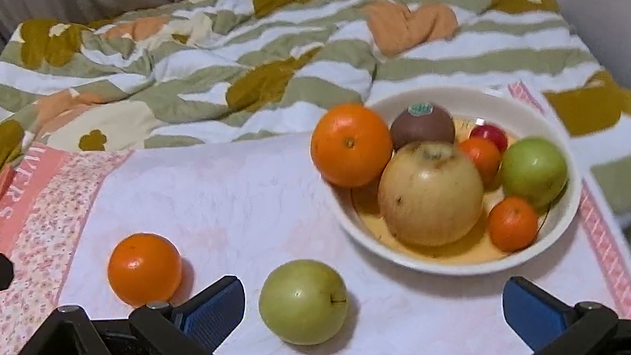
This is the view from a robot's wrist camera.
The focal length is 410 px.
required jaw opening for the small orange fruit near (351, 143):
5.7cm
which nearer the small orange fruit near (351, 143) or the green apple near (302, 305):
the green apple
